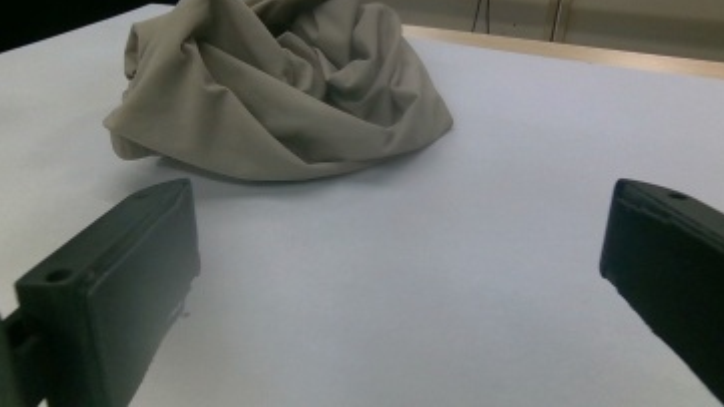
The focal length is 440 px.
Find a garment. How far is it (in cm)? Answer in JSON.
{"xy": [275, 75], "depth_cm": 26.5}
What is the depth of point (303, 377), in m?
0.16
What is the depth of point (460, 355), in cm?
16.6
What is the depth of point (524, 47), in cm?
48.6
